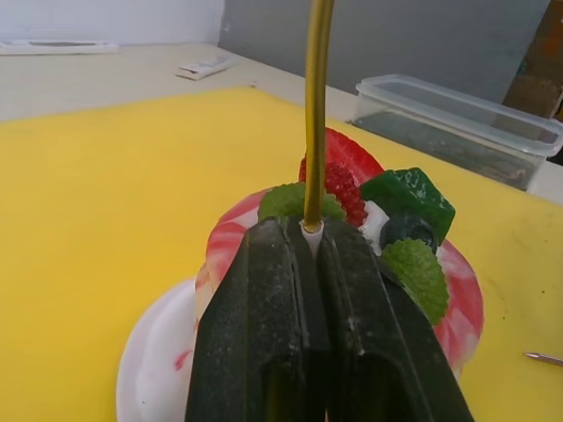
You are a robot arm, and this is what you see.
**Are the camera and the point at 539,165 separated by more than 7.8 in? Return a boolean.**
True

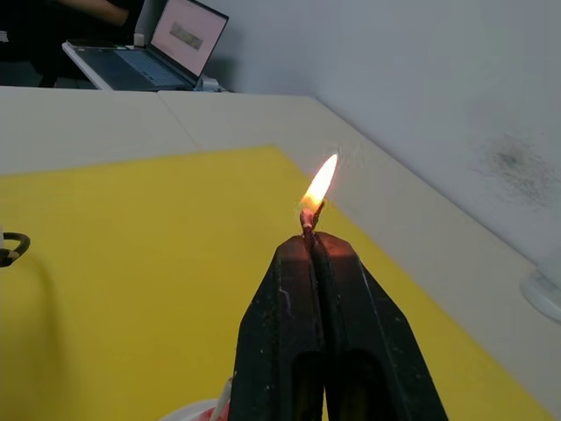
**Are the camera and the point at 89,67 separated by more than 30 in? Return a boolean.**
True

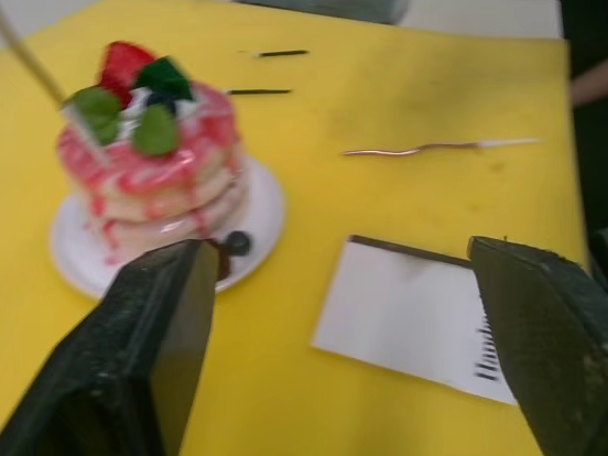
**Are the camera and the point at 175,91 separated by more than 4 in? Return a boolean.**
True

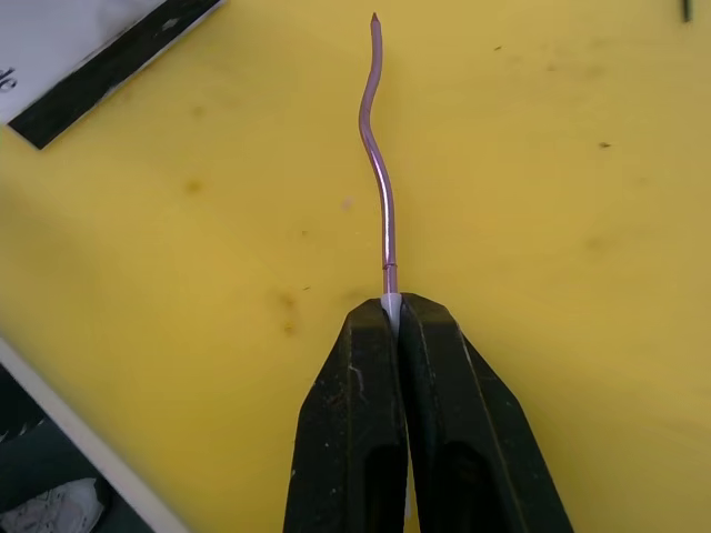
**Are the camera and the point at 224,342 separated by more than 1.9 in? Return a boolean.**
True

